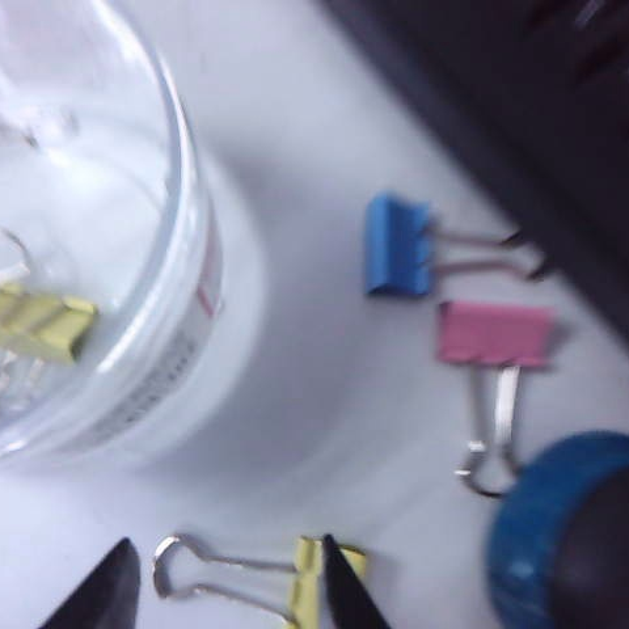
For alignment with the gripper, which side of the frame should the pink clip at [495, 334] be shifted toward?
=> left
In the frame, are the gripper jaws left or right of the blue clip at [400, 245]?
=> left
Would the gripper's fingertips be past the blue clip at [400, 245] after a 6 centimetres push forward? Yes or no?
=> No.
